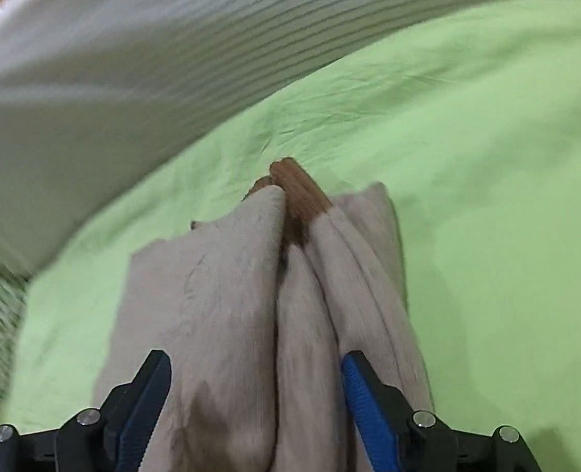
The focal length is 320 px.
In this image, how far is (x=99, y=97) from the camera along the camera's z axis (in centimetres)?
26.0

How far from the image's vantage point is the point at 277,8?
21.9cm

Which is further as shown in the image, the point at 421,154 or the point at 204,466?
the point at 421,154

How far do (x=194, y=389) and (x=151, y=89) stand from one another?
0.889 feet

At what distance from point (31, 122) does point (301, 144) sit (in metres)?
0.306

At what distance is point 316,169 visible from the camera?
0.755ft

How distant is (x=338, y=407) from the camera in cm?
10.6

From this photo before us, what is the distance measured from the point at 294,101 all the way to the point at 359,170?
10.0 cm

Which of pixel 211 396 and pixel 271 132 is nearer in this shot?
pixel 211 396

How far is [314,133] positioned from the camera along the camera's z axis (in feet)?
0.811

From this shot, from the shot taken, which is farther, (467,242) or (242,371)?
(467,242)

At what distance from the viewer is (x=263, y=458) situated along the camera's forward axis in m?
0.099

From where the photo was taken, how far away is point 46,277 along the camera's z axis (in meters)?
0.477

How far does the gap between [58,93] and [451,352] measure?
39.0 centimetres

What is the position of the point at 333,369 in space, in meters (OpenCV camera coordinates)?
(0.018, 0.051, 0.115)

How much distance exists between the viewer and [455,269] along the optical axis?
14.0cm

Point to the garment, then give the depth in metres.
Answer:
(236, 324), 0.129 metres

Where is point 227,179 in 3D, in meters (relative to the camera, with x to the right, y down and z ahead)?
(-0.057, -0.052, 0.285)
